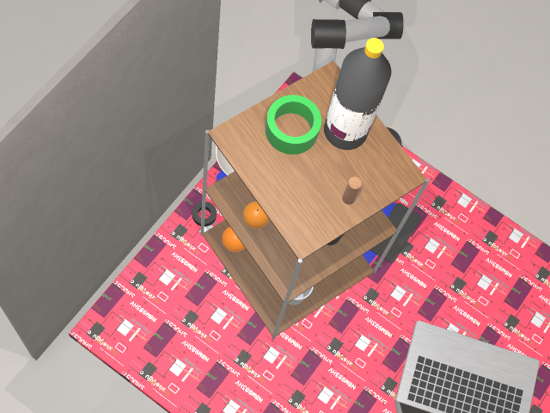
the cylinder at (351, 190) depth = 1.8 m
the phone at (402, 237) vs the bottle at (357, 95) nearer = The bottle
range to the point at (447, 374) = 2.3 m
the point at (396, 52) range from camera = 3.7 m
distance from camera to the point at (303, 18) = 3.7 m
